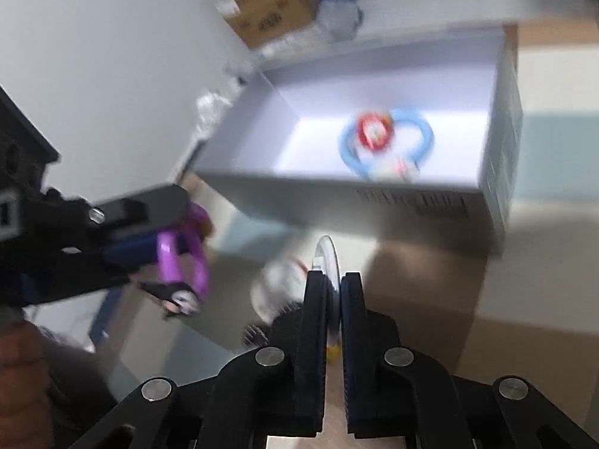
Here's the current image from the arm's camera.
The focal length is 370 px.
Question: Order the red charm near (375, 126) and the shallow grey box near (272, 159) by distance to the camera: which is closest? Reply in plain English.
Answer: The closer one is the red charm.

Question: Compared to 1 cm, is the red charm near (375, 126) wider? (yes/no)
Answer: yes

